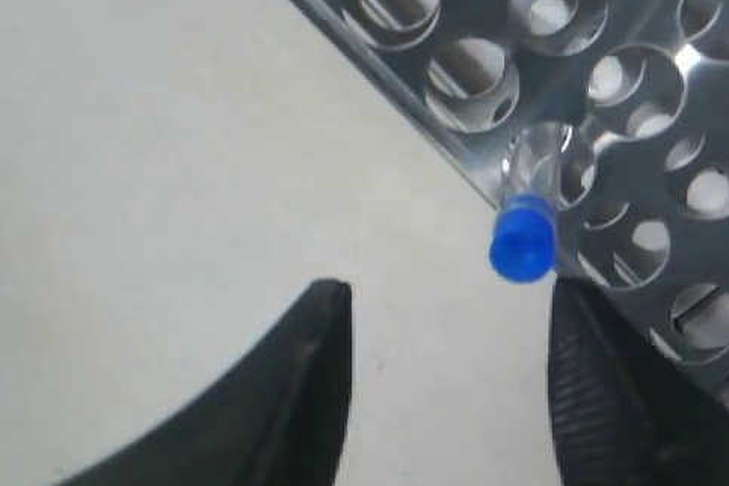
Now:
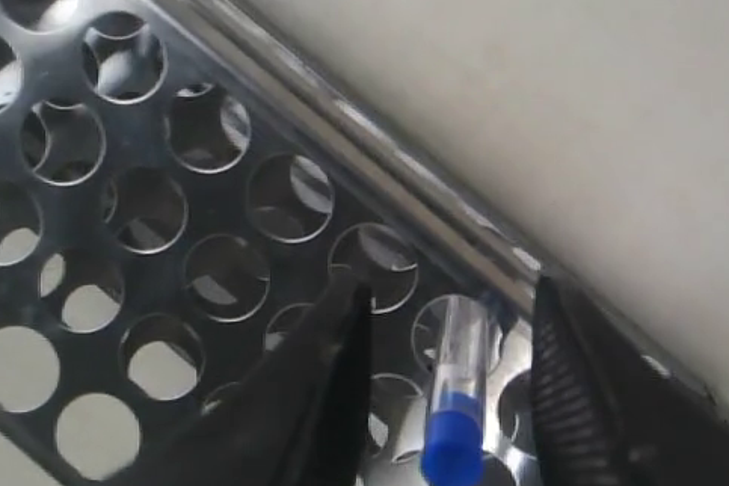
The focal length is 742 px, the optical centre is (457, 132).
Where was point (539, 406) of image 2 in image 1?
on the gripper
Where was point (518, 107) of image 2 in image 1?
out of view
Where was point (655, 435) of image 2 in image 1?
on the gripper
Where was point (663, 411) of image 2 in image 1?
on the gripper
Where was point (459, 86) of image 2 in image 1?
out of view
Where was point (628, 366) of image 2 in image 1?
on the gripper
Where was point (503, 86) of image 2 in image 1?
out of view
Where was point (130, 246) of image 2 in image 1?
out of view
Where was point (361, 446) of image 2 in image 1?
on the gripper
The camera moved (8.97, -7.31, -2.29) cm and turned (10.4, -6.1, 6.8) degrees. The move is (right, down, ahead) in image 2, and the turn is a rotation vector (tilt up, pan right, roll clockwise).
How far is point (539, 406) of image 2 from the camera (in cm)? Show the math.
In image 1: it moves with the camera, so can't triangulate
Estimated depth ~ 11.1 cm
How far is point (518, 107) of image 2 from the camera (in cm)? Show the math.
In image 1: out of view, so can't triangulate
Estimated depth ~ 25.8 cm
